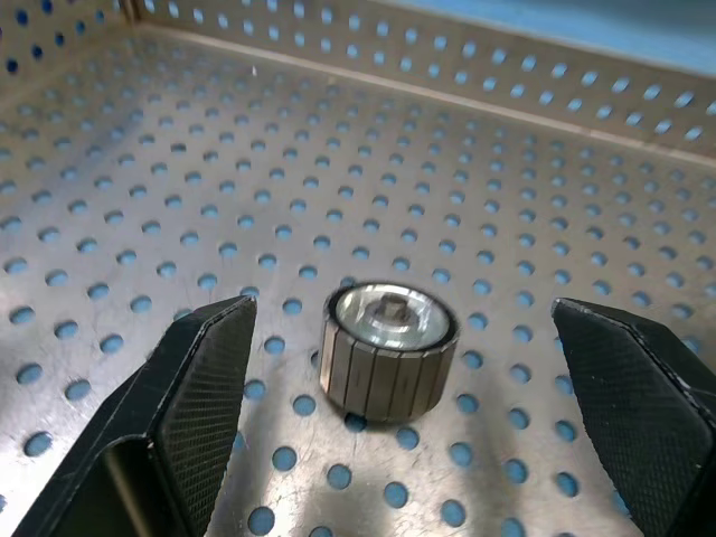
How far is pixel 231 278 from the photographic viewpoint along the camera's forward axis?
14.5 cm

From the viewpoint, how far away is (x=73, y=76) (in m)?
0.209

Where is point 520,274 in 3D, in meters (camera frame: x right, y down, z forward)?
(0.061, 0.002, 0.156)

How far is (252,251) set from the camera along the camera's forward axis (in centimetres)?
15.2

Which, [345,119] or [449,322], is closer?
[449,322]

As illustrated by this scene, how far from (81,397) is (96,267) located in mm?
45

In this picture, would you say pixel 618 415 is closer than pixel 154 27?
Yes

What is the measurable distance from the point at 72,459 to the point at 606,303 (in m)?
0.159

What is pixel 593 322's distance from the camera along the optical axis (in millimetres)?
85

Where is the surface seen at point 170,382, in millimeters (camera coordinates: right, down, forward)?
(-26, 16, 64)

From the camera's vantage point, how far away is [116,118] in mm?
190

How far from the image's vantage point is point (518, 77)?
0.224 metres

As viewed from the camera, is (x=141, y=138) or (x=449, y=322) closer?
(x=449, y=322)

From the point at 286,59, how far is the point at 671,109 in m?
0.199

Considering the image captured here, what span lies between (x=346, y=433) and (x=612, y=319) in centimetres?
7.1

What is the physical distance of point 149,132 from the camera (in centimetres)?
18.6

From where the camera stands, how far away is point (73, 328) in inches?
5.06

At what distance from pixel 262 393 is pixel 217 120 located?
131 mm

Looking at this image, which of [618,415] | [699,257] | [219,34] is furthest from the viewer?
[219,34]

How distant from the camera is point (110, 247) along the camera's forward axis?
0.148 m

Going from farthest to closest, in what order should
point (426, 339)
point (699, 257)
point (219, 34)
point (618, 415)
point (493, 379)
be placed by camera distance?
point (219, 34) → point (699, 257) → point (493, 379) → point (426, 339) → point (618, 415)

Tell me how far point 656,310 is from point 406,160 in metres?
0.110

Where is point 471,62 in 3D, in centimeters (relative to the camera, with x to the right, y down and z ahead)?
(6.3, -10.7, 22.4)
